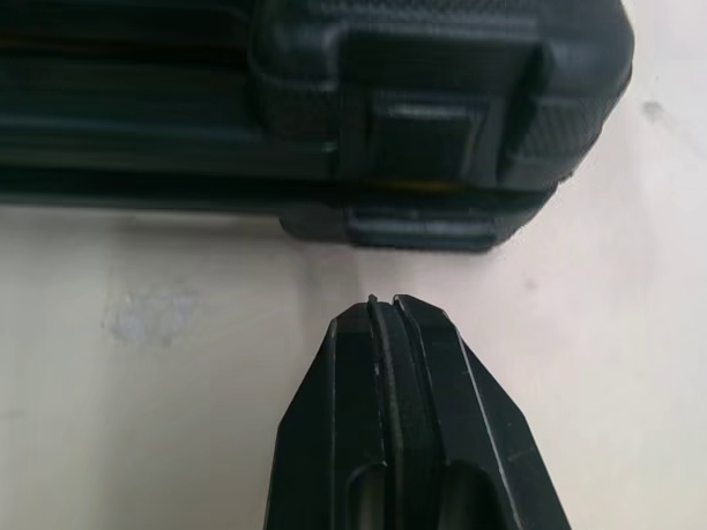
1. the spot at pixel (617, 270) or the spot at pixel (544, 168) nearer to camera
the spot at pixel (544, 168)
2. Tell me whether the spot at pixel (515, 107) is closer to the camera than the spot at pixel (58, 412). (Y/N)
Y
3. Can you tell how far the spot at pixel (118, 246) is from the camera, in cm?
12.3 centimeters
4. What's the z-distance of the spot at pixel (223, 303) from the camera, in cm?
11.8 centimeters
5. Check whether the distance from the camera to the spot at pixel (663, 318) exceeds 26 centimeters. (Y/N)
N
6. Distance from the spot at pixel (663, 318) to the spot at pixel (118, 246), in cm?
14.8 centimeters
